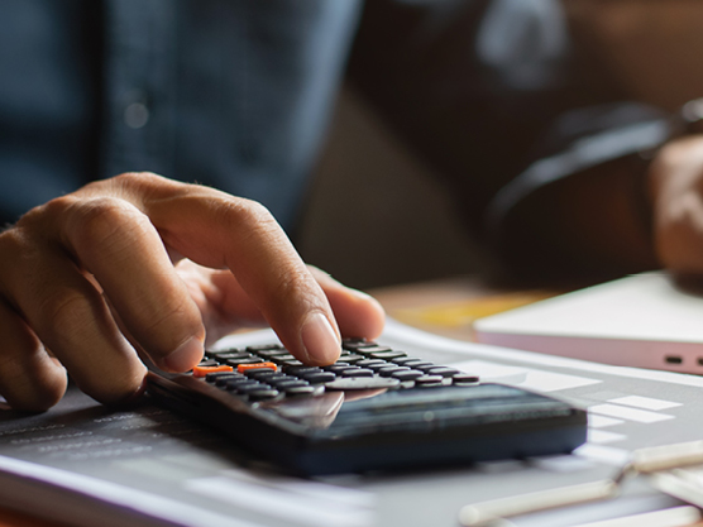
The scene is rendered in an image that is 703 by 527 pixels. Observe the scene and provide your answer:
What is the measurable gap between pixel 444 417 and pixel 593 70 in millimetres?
962

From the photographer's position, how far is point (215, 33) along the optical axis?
97 centimetres

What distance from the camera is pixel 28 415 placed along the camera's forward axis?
1.30 ft

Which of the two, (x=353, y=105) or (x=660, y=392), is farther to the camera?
(x=353, y=105)

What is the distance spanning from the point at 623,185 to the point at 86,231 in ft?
2.12

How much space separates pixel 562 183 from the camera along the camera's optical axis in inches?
38.0

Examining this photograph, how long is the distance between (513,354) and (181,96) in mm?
561

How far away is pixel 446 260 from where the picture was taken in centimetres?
148

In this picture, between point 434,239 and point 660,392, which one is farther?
point 434,239

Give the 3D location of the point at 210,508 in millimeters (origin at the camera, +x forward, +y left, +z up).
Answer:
(254, 32, -57)

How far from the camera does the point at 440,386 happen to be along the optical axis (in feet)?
1.12

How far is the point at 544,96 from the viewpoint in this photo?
110 centimetres

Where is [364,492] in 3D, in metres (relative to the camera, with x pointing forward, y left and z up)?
(0.26, 0.00, -0.06)

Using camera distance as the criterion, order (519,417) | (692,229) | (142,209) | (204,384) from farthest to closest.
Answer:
(692,229)
(142,209)
(204,384)
(519,417)

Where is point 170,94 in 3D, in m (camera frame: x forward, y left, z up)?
(0.94, 0.15, 0.14)

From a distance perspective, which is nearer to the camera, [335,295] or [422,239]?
[335,295]

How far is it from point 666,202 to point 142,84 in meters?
0.44

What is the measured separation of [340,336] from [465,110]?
71 cm

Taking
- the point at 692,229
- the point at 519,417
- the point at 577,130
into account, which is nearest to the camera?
the point at 519,417

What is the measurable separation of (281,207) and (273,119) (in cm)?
9

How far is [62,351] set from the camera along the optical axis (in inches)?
15.5

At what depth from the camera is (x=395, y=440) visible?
278 mm

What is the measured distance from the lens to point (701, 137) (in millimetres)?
897
